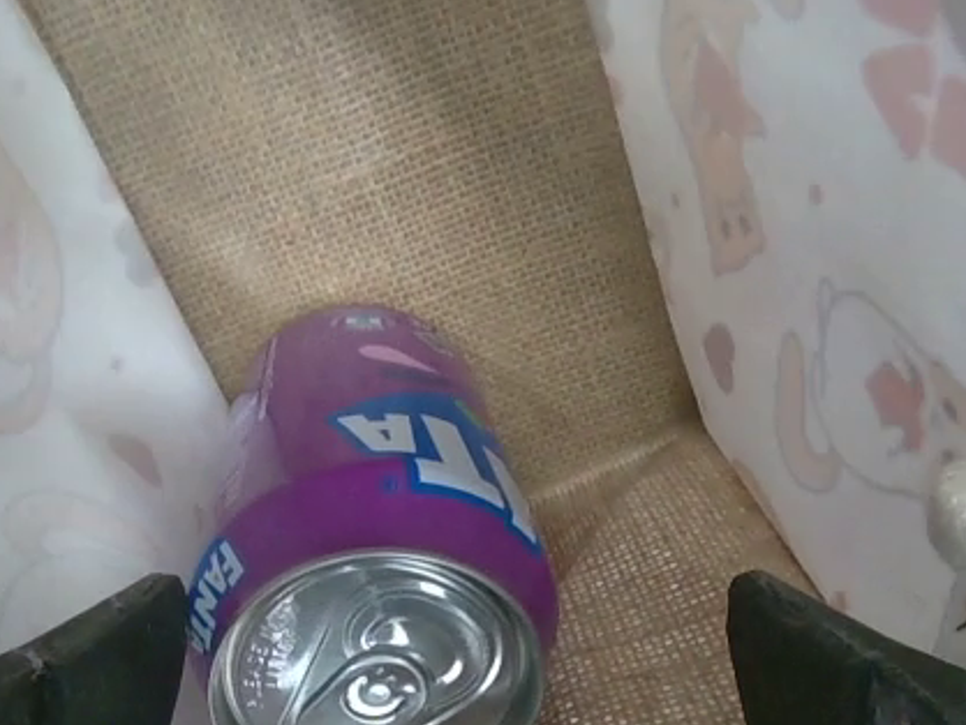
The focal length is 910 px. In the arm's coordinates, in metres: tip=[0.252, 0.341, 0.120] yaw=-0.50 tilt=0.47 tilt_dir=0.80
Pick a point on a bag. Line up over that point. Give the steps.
Bag: pixel (403, 181)
Going straight down, the gripper lands at: (456, 588)
Gap right in the image: about 0.001 m
Gap up in the image: about 0.053 m
Image right, in the arm's axes = (cos(yaw), sin(yaw)) = (cos(-0.50), sin(-0.50)) = (0.878, -0.479)
Image up, in the arm's axes = (-sin(yaw), cos(yaw)) = (0.479, 0.878)
Move = gap right * image right + gap up * image up = 0.001 * (0.878, -0.479) + 0.053 * (0.479, 0.878) = (0.026, 0.046) m
Goal = tip + move = (0.252, 0.341) + (0.026, 0.046) = (0.278, 0.387) m
Distance to move = sqrt(0.026^2 + 0.046^2) = 0.053 m
Lined up before moving (within 0.02 m)? 0.053 >= 0.02, so no
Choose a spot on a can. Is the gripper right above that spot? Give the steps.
Can: pixel (380, 619)
Going straight down, the gripper lands at: (456, 588)
Gap right in the image: about -0.013 m
Gap up in the image: about 0.002 m
Image right, in the arm's axes = (cos(yaw), sin(yaw)) = (cos(-0.50), sin(-0.50)) = (0.878, -0.479)
Image up, in the arm's axes = (-sin(yaw), cos(yaw)) = (0.479, 0.878)
Move = gap right * image right + gap up * image up = -0.013 * (0.878, -0.479) + 0.002 * (0.479, 0.878) = (-0.010, 0.008) m
Goal = tip + move = (0.252, 0.341) + (-0.010, 0.008) = (0.242, 0.349) m
Distance to move = sqrt((-0.010)^2 + 0.008^2) = 0.013 m
Lined up (within 0.02 m)? 0.013 < 0.02, so yes
